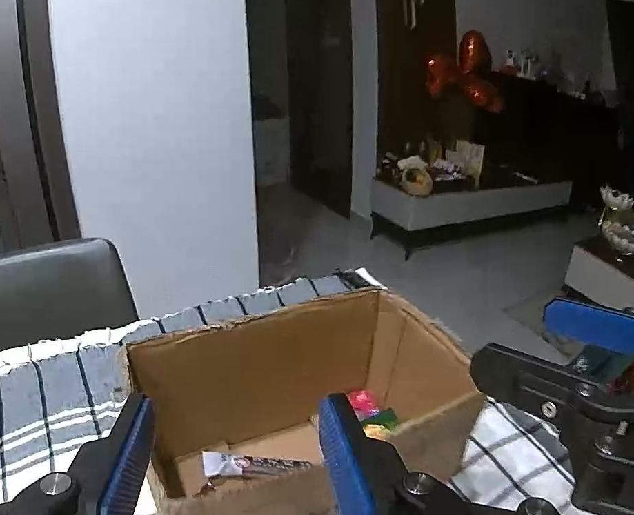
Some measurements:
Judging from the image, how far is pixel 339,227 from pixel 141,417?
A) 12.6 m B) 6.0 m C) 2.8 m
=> C)
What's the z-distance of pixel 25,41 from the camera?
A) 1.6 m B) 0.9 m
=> B)
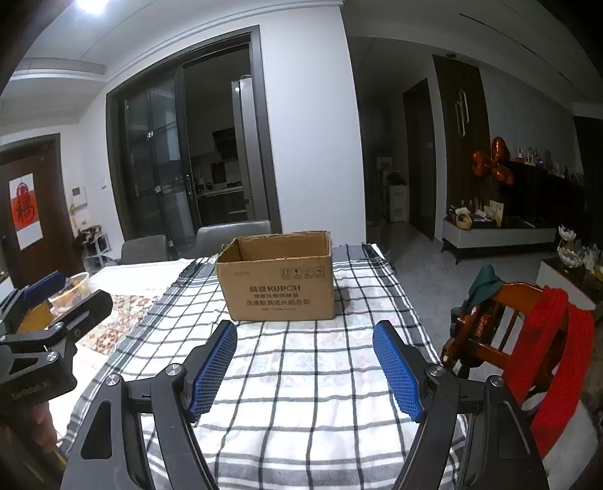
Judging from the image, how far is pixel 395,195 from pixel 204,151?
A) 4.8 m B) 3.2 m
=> B)
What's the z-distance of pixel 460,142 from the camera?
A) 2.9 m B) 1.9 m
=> B)
